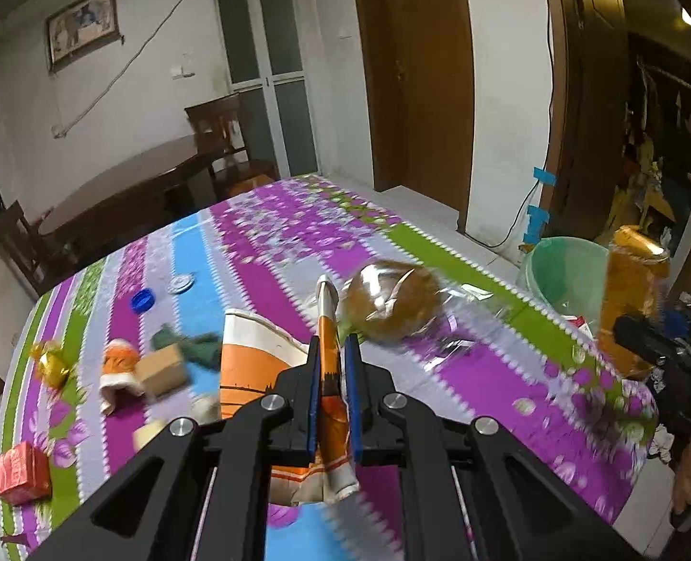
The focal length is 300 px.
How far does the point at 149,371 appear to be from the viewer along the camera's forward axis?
0.218 meters

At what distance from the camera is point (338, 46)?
68.19 inches

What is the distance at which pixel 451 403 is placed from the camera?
0.204m

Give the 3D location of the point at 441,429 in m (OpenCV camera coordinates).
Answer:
(0.026, 0.040, 0.068)

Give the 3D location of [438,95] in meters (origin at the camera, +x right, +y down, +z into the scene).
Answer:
(0.597, -1.159, 1.521)

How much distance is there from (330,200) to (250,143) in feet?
6.648

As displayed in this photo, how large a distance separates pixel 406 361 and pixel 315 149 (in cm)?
255.9

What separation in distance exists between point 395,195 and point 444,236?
2.213 ft

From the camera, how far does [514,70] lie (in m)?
0.888

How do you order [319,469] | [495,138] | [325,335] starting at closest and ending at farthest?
[319,469]
[325,335]
[495,138]

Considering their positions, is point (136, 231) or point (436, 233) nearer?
point (136, 231)

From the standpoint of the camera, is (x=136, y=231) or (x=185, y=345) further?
(x=136, y=231)

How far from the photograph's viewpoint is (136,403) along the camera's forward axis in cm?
22.2

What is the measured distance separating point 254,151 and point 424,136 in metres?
1.353

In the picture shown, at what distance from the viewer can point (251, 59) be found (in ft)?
5.651

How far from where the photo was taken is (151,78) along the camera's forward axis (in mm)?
1351

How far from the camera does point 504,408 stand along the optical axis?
190 millimetres

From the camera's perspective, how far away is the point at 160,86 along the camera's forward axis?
1425 millimetres

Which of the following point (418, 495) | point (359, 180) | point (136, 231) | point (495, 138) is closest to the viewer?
point (418, 495)

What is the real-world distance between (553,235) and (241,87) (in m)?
2.358

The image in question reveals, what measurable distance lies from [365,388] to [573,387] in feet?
0.747

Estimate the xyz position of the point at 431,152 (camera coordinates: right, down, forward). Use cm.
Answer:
(60.4, -88.2, 183.9)

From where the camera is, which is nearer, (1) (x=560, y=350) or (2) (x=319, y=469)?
(2) (x=319, y=469)
